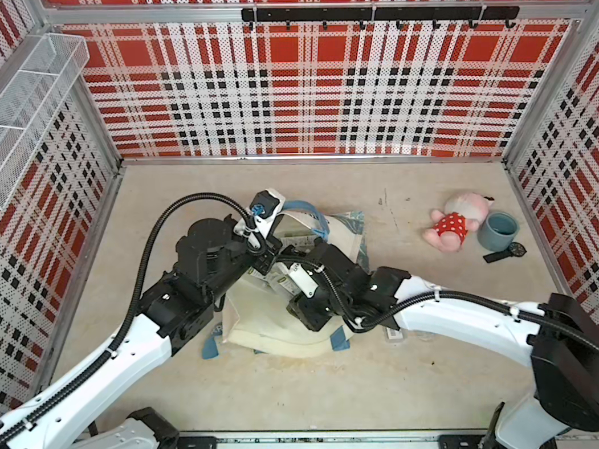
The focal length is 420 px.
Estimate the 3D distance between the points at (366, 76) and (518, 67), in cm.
37.7
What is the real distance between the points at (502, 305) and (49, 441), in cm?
50.6
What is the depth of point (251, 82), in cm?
108.8
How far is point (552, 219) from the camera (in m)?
1.088
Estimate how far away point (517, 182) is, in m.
1.236
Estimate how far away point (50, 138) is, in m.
0.973
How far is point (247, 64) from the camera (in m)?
1.048
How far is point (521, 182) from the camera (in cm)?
122.8
